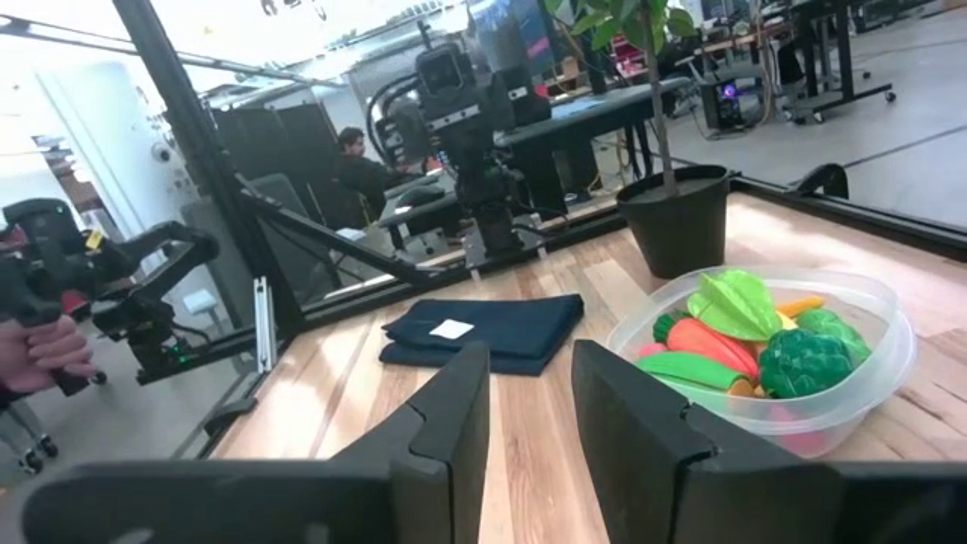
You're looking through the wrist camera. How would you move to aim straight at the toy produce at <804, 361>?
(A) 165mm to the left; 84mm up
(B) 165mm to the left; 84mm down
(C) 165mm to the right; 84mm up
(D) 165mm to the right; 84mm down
(D) 165mm to the right; 84mm down

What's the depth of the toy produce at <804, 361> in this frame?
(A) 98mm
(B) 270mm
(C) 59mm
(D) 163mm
(B) 270mm

